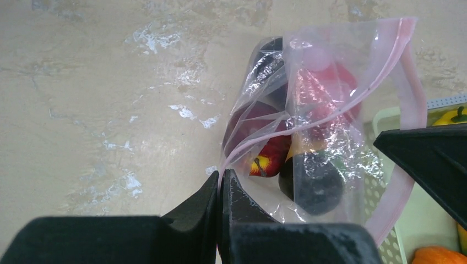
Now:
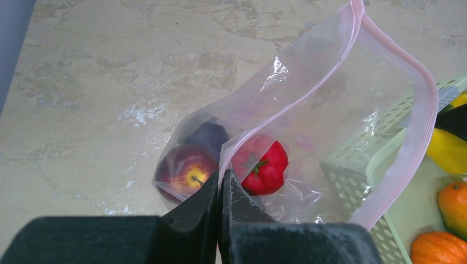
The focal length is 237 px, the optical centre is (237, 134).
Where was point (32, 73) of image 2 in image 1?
out of view
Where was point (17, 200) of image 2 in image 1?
[12, 115]
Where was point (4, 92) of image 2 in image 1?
out of view
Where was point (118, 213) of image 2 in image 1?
[118, 148]
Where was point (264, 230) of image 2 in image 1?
on the gripper
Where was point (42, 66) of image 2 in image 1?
out of view
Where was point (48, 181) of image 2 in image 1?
[44, 101]
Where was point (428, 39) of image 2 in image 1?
out of view
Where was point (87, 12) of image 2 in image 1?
out of view
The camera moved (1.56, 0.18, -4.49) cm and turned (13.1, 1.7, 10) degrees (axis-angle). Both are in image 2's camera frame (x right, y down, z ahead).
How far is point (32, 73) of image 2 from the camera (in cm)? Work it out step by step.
In image 1: out of view, so can't triangulate
Depth by eye ≈ 41.4 cm
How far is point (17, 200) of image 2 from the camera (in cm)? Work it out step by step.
In image 1: (12, 115)
Lens distortion: small
Without the rotation = (12, 115) rotated by (-13.1, -1.7, -10) degrees = (-3, 212)
Parallax in x = -3 − 17 = -20 px
Pixels from centre = -3 − 237 = -240 px
Depth = (focal length × move right − pixels from centre × move ahead) / parallax = (237 × 1.56 − (-240) × (-4.49)) / (-20) = (369.72 − 1077.6) / (-20) = -707.88 / (-20) = 35.4 cm
